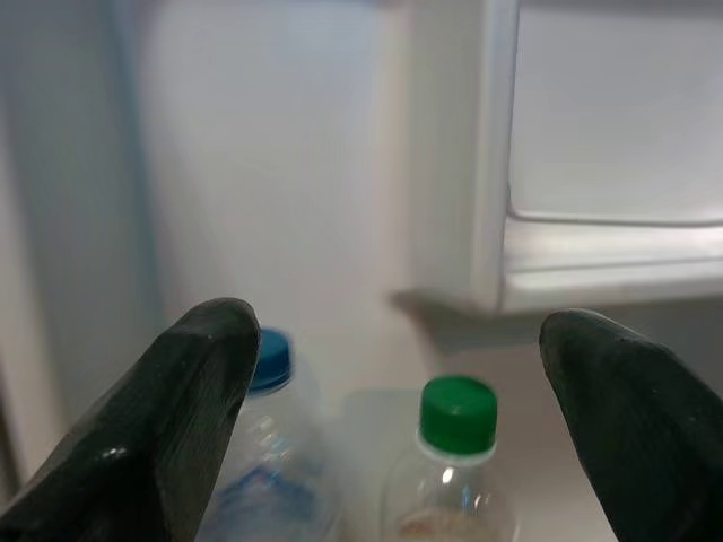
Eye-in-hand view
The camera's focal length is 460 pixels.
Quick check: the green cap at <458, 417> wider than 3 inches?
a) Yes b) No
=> b
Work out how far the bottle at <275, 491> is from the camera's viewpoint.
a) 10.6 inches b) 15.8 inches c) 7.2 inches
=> c
